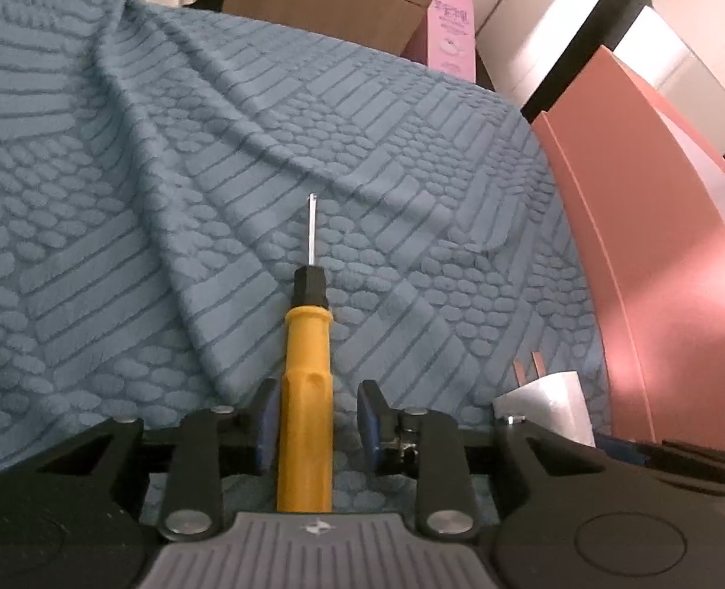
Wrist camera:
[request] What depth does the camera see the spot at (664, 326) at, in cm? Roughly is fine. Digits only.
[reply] 22
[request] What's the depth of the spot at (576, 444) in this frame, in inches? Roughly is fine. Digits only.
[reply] 3
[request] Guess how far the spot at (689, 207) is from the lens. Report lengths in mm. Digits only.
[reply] 212
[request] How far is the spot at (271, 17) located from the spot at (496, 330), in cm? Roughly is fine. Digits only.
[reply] 85
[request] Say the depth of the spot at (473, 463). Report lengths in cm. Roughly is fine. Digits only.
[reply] 10
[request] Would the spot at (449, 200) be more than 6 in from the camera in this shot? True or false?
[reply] True.
